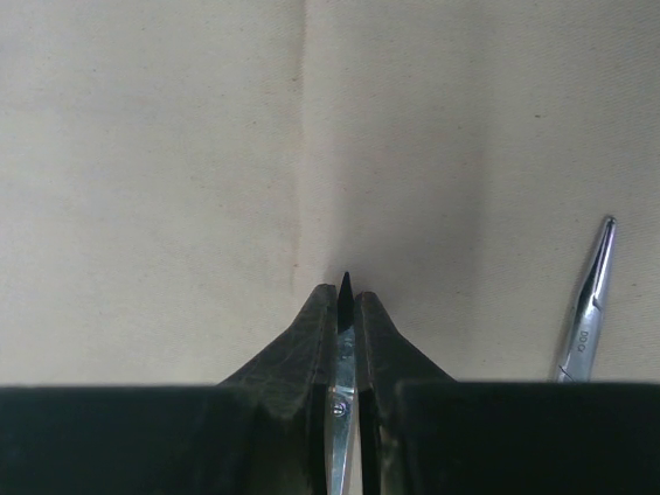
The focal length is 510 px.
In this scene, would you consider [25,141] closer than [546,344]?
No

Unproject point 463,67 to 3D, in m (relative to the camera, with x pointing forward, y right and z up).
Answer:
(0.123, 0.033, 0.045)

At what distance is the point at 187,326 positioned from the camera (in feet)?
0.61

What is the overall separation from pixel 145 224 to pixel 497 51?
0.12 meters

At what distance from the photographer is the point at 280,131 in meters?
0.15

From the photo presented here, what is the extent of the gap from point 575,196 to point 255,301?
103 millimetres

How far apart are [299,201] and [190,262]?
0.05 metres

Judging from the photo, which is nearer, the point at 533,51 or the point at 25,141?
the point at 533,51

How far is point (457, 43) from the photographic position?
0.399 feet

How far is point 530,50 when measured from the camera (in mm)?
116

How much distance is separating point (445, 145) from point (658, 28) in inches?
2.09

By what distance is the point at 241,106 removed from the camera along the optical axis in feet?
0.49

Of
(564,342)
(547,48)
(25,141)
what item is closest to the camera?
(547,48)

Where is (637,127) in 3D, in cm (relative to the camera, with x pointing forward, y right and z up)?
(11.4, 7.2, 2.8)

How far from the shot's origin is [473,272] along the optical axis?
139mm

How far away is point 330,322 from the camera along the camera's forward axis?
0.12 metres

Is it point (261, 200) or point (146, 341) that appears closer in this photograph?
point (261, 200)

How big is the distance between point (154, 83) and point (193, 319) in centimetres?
8.0

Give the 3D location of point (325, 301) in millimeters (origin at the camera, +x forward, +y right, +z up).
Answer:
(131, -1, -14)

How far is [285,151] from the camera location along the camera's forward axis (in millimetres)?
148

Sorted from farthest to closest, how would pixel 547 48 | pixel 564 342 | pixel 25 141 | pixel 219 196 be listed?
1. pixel 25 141
2. pixel 219 196
3. pixel 564 342
4. pixel 547 48

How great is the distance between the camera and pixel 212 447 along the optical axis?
0.03 metres

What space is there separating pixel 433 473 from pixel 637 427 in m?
0.01
